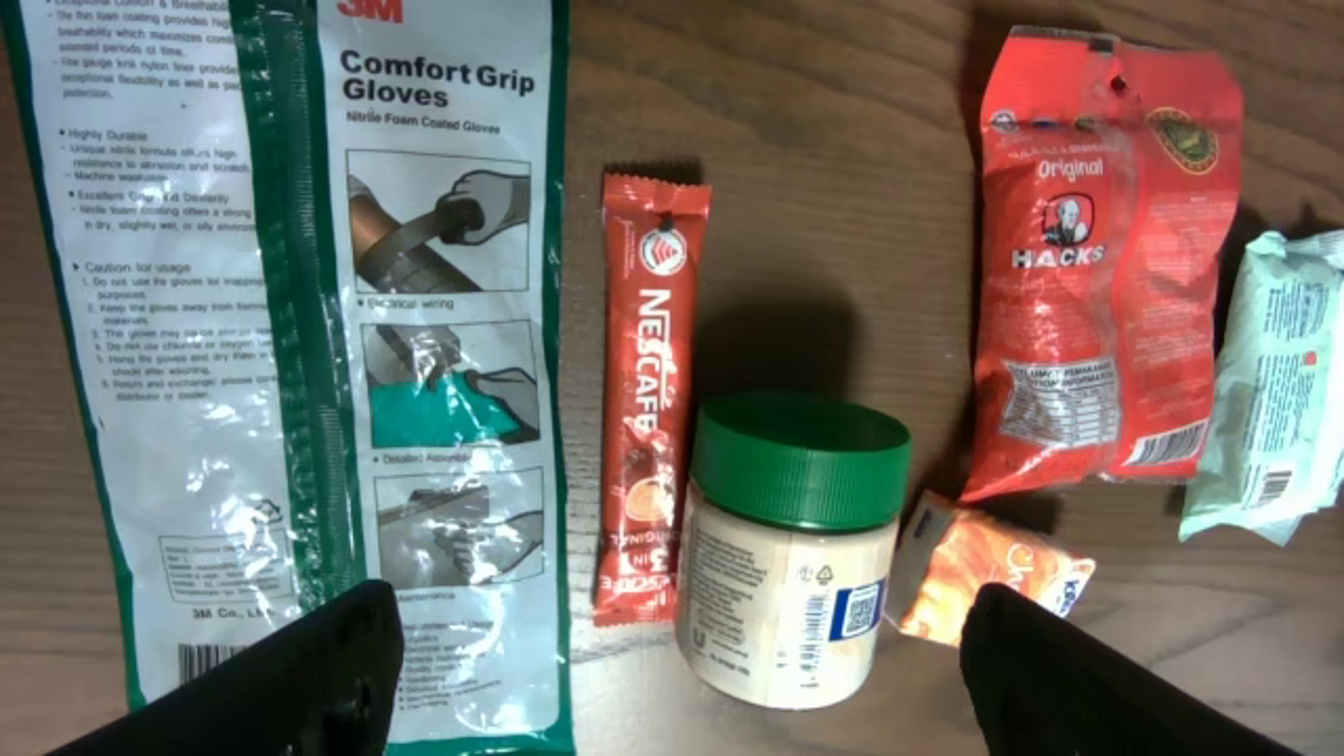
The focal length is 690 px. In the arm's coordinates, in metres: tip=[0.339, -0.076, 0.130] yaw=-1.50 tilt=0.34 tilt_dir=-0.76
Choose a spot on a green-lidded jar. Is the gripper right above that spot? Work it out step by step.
Green-lidded jar: pixel (801, 463)
Where the gripper would land: (568, 385)
Gap right in the image: about 0.055 m
Gap up in the image: about -0.009 m
Image right, in the arm's axes = (cos(yaw), sin(yaw)) = (cos(-1.50), sin(-1.50)) = (0.071, -0.997)
Image up, in the arm's axes = (-sin(yaw), cos(yaw)) = (0.997, 0.071)
Move = gap right * image right + gap up * image up = 0.055 * (0.071, -0.997) + (-0.009) * (0.997, 0.071) = (-0.005, -0.055) m
Goal = tip + move = (0.339, -0.076) + (-0.005, -0.055) = (0.334, -0.131) m
Length of the move = sqrt((-0.005)^2 + (-0.055)^2) = 0.055 m
Lined up (within 0.02 m)? 0.055 >= 0.02, so no
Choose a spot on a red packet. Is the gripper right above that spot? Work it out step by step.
Red packet: pixel (656, 211)
Where the gripper would land: (568, 385)
Gap right in the image: about 0.027 m
Gap up in the image: about 0.056 m
Image right, in the arm's axes = (cos(yaw), sin(yaw)) = (cos(-1.50), sin(-1.50)) = (0.071, -0.997)
Image up, in the arm's axes = (-sin(yaw), cos(yaw)) = (0.997, 0.071)
Move = gap right * image right + gap up * image up = 0.027 * (0.071, -0.997) + 0.056 * (0.997, 0.071) = (0.058, -0.023) m
Goal = tip + move = (0.339, -0.076) + (0.058, -0.023) = (0.397, -0.099) m
Length of the move = sqrt(0.058^2 + (-0.023)^2) = 0.062 m
Lined up (within 0.02 m)? 0.062 >= 0.02, so no
